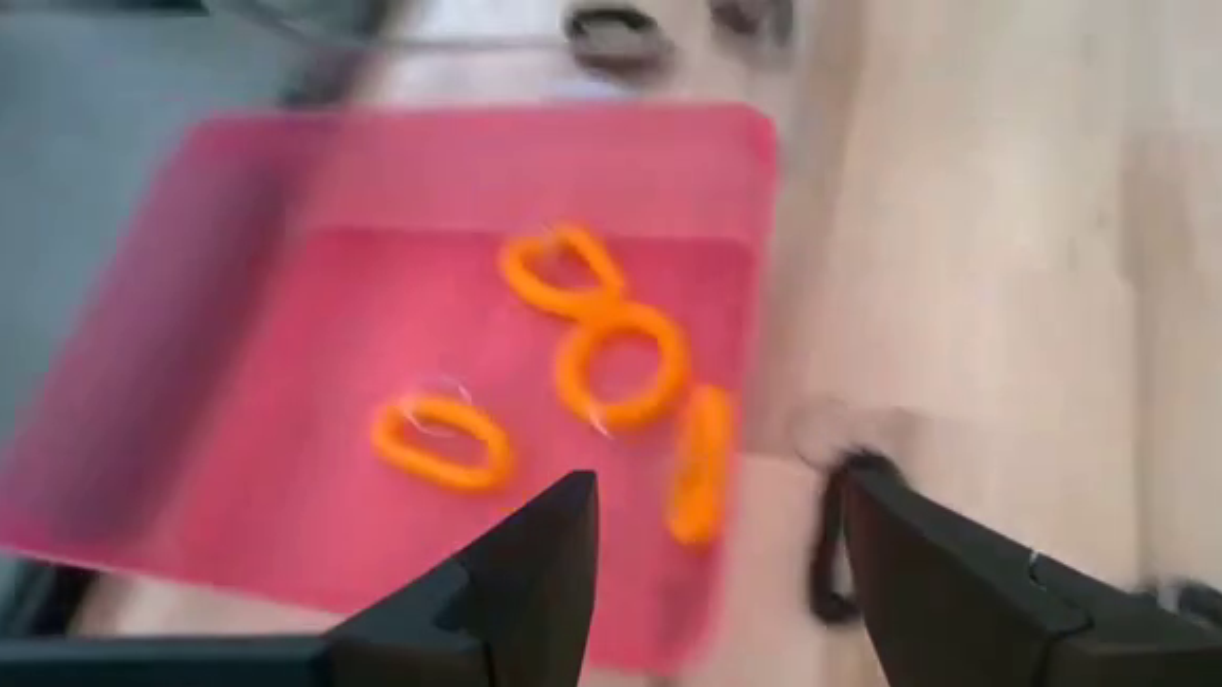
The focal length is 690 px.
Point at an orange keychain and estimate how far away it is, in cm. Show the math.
Location: (442, 411)
Opposite edges: (430, 478), (462, 399)
Span in pixels = √((462 − 430)² + (478 − 399)²) = 85 px
Real span ≈ 3.3 cm
Depth = focal length × real span ÷ span in pixels = 690 × 3.3 ÷ 85 = 26.8 cm
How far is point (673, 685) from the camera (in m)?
0.222
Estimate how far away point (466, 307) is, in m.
0.301
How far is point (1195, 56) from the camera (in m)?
0.290
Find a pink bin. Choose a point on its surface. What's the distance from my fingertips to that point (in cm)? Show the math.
Where the fingertips would meet: pixel (727, 507), depth ≈ 11.0 cm
Pink bin: pixel (303, 294), depth ≈ 32.0 cm
Ahead = object depth − fingertip depth = 32.0 − 11.0 = 21.0 cm
Right of the fingertips ≈ -18.0 cm
Down from the fingertips ≈ -6.3 cm
Total distance = √(ahead² + right² + down²) = √(21.0² + (-18.0)² + (-6.3)²) = 28.4 cm
